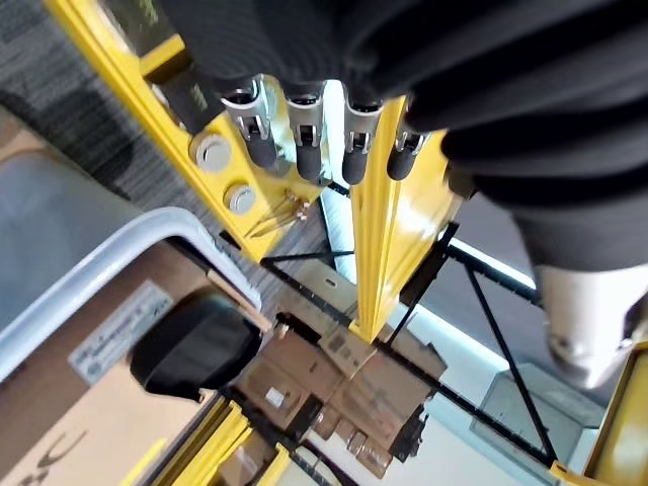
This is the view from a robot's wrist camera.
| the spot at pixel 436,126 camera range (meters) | 0.069 |
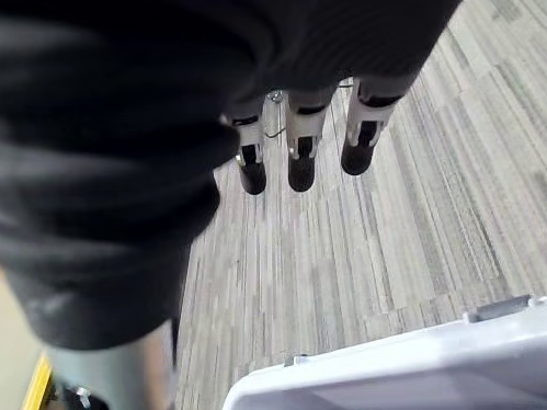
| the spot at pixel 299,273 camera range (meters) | 1.037 |
